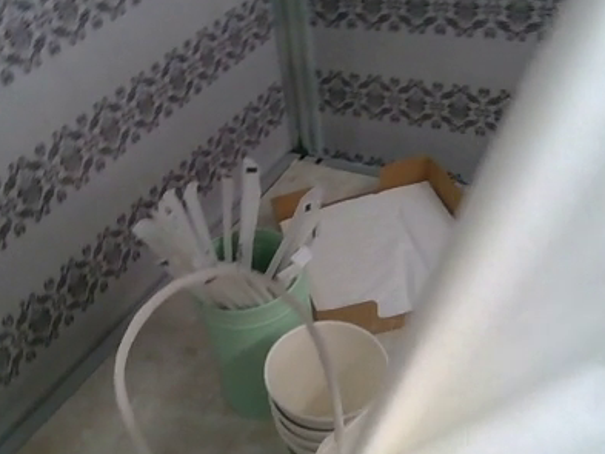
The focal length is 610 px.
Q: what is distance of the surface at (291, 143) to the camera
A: about 39.0in
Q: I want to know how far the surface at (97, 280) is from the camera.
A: about 27.0in
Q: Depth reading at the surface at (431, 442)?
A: about 4.0in
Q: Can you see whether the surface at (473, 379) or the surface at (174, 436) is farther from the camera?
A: the surface at (174, 436)
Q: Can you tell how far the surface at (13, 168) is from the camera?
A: about 21.9in
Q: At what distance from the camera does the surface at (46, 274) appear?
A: about 24.3in
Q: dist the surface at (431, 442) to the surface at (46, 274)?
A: about 23.4in
